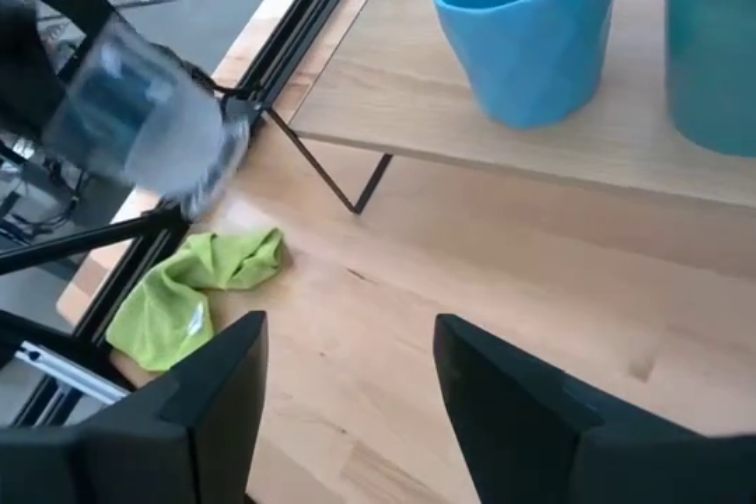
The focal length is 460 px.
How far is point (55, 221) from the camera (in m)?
2.259
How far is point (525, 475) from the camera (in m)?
0.069
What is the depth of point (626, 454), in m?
0.050
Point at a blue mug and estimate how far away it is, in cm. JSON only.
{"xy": [528, 42], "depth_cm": 22.5}
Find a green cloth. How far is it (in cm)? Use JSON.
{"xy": [161, 328], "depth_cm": 55.6}
